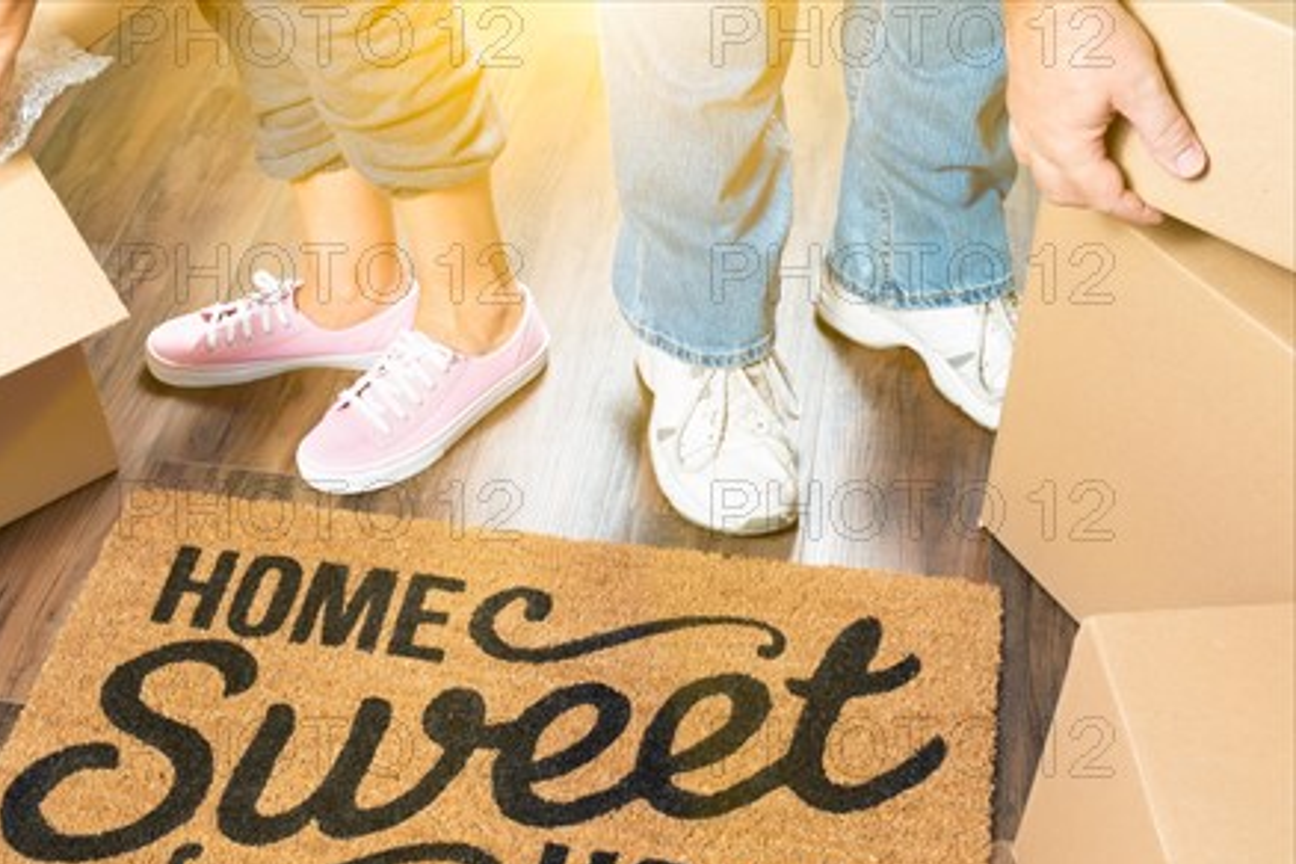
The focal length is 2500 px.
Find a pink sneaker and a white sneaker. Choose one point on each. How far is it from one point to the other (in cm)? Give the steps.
Pink sneaker: at (267, 338), depth ~ 228.5 cm
White sneaker: at (936, 341), depth ~ 216.4 cm
Gap across the image ~ 58.6 cm
Depth gap = 228.5 - 216.4 = 12.1 cm
Straight-line distance = sqrt(gap across the image**2 + depth gap**2) = sqrt(58.6**2 + 12.1**2) = 59.8 cm
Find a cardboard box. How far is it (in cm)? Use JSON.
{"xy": [1149, 421], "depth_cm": 182.8}
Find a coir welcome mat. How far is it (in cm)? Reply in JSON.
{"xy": [519, 794], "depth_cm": 192.2}
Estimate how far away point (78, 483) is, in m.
2.196
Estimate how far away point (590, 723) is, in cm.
196.1
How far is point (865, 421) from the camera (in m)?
2.171
